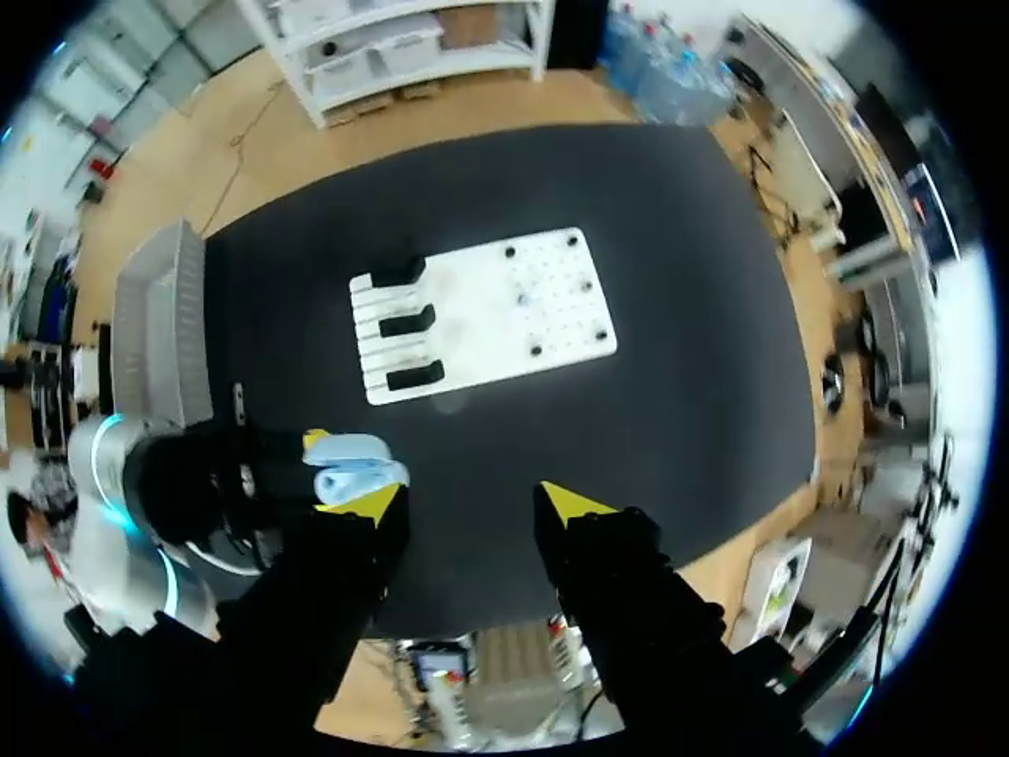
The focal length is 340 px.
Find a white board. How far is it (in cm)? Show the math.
Position in the image: (521, 303)
Opposite edges: (465, 247), (494, 380)
Apparent span = √((494 - 465)² + (380 - 247)²) = 136 px
Physical span ≈ 16.0 cm
Distance = focal length · physical span / apparent span = 340 · 16.0 / 136 = 40.0 cm
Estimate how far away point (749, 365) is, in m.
0.373
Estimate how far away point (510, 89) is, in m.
1.237
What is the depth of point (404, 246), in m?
0.386
